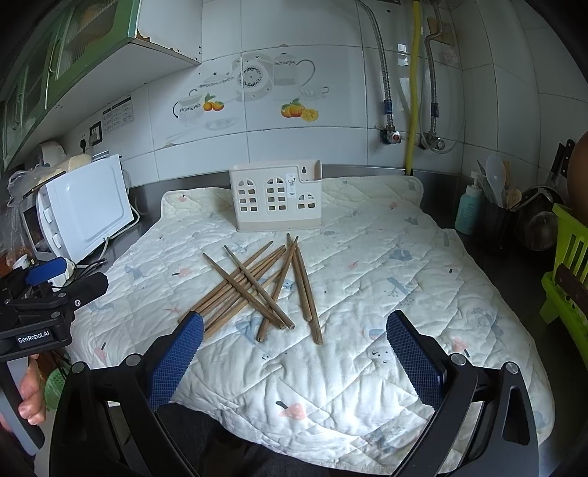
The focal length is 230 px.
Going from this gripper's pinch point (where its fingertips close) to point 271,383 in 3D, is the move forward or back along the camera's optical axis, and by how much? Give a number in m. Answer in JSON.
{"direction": "forward", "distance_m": 0.066}

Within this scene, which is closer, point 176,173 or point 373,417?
point 373,417

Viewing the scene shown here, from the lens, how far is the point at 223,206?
2.065ft

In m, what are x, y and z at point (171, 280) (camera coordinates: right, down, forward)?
(-0.209, 0.052, 0.348)

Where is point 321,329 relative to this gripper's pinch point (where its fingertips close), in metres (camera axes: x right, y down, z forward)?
(0.032, 0.057, 0.124)

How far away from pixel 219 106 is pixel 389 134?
1.519ft

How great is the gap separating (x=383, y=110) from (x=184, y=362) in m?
0.662

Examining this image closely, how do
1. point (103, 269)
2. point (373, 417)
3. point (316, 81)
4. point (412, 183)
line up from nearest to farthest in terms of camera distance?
point (373, 417)
point (103, 269)
point (316, 81)
point (412, 183)

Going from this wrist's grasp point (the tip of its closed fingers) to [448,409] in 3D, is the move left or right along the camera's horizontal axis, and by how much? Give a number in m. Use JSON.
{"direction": "right", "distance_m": 0.043}

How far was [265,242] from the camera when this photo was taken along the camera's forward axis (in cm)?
44.8

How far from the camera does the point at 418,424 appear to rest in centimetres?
15.9

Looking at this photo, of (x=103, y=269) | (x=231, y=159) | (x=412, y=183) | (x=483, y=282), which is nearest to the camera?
(x=483, y=282)

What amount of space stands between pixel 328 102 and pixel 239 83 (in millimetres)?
252

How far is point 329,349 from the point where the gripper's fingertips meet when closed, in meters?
0.126

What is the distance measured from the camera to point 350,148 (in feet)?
1.845

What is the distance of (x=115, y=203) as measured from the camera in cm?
54.1

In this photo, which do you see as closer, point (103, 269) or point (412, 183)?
point (103, 269)

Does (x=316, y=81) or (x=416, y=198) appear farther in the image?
(x=416, y=198)

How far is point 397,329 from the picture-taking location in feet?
0.311

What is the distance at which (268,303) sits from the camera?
11.30 inches

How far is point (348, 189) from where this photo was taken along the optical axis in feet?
1.904

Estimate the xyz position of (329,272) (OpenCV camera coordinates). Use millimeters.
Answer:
(57, 34, 350)

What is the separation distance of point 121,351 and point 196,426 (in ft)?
0.460

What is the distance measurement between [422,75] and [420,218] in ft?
1.376

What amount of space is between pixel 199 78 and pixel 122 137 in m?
0.360

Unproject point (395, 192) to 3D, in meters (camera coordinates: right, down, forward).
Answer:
(0.284, -0.161, 0.572)

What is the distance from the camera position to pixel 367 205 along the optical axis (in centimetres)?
58.8
